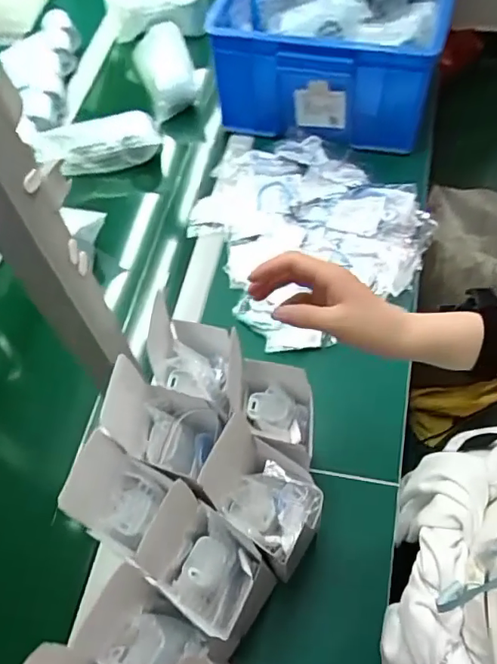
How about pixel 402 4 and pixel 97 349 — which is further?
pixel 402 4

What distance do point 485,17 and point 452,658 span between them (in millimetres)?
2010

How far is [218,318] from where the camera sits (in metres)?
0.750

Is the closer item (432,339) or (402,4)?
(432,339)

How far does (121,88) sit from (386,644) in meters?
1.218

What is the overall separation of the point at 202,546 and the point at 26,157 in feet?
1.036

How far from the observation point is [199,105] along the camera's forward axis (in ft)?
3.361

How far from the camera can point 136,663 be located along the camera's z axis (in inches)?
14.15

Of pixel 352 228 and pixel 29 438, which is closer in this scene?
pixel 352 228

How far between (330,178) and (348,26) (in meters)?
0.256

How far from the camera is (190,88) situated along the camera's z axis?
1.003m

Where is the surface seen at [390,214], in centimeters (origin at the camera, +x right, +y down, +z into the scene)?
(20.8, -16.3, 79.2)

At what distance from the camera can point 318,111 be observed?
0.910 meters

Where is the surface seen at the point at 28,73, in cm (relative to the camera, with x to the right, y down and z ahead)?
(-46.1, -52.2, 119.2)

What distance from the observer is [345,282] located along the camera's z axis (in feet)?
1.343

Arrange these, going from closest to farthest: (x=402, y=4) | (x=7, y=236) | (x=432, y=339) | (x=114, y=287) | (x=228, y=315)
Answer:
(x=7, y=236) → (x=432, y=339) → (x=228, y=315) → (x=114, y=287) → (x=402, y=4)

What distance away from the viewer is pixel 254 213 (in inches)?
33.28

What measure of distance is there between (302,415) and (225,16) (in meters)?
0.729

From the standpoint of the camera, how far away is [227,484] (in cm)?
42.1

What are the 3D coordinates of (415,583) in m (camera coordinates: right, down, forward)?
(0.143, 0.215, 0.408)

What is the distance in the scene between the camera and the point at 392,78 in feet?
2.799

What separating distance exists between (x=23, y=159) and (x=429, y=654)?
0.459 metres

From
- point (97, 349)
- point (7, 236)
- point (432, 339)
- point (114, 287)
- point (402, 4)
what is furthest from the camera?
point (402, 4)
